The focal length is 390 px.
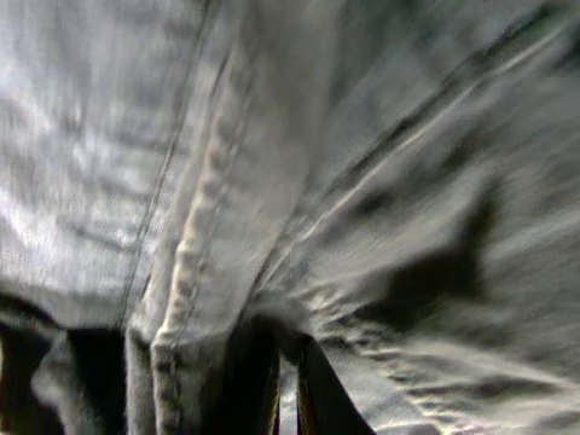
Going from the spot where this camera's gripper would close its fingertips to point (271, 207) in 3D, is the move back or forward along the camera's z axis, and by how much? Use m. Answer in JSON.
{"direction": "back", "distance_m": 0.026}

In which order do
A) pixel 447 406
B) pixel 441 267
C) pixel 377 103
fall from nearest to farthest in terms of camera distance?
1. pixel 377 103
2. pixel 441 267
3. pixel 447 406

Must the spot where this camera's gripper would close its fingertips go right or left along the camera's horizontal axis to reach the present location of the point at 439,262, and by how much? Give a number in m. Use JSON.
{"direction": "right", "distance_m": 0.031}

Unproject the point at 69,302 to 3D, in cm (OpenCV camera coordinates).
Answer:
(-4.5, 1.7, 7.9)

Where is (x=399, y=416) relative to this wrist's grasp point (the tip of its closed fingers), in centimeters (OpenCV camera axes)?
(3.3, 2.5, 2.0)

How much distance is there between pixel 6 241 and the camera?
0.224ft

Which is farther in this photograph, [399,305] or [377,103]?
[399,305]

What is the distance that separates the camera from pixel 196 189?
65 mm

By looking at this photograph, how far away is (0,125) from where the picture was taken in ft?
0.183

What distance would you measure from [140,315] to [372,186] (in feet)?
0.178

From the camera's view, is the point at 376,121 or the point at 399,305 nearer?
the point at 376,121

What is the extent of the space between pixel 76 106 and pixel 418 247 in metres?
0.064

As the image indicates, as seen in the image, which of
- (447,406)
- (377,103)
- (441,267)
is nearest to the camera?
(377,103)

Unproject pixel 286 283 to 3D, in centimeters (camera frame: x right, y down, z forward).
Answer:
(-0.1, 1.4, 8.1)

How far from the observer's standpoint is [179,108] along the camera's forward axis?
5.7cm

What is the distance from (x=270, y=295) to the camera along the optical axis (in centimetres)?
8.3

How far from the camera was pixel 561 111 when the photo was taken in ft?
0.200

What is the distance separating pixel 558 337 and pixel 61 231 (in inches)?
4.27

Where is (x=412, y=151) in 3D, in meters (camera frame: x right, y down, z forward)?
(0.021, -0.011, 0.066)

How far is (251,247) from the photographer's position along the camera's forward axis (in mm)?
74

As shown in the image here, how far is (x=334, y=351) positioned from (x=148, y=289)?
4.6cm

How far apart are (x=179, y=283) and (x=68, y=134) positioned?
0.033 m

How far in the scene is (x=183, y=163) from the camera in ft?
0.204

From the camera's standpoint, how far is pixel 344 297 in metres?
0.085

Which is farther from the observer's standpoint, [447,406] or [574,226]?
[447,406]

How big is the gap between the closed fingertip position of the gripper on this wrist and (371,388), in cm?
2.8
